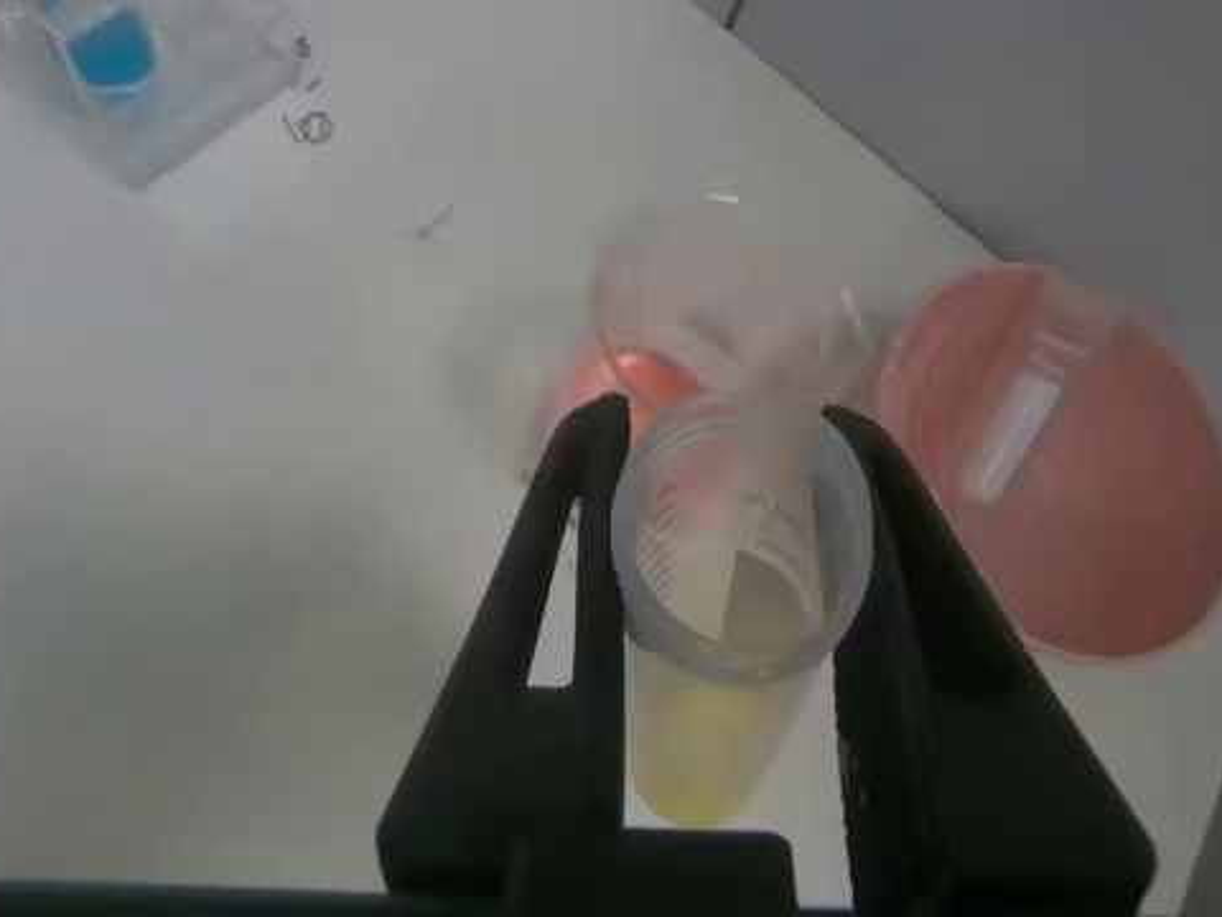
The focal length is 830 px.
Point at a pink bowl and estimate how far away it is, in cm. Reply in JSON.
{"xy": [1101, 543], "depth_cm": 33.6}
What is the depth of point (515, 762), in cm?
6.9
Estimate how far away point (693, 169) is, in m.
0.379
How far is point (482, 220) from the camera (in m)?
0.340
